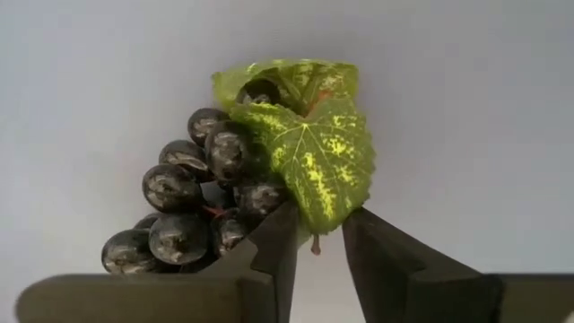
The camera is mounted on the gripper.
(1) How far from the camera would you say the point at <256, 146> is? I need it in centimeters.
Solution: Roughly 10.5 centimeters.
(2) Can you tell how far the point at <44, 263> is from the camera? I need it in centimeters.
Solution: It's about 15.9 centimeters away.
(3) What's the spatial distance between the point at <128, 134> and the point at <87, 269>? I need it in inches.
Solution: ~3.5 inches
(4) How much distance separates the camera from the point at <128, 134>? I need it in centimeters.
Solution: Depth: 12.9 centimeters.
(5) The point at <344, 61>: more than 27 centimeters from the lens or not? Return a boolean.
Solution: false
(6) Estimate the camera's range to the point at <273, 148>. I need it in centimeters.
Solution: 9.9 centimeters from the camera.
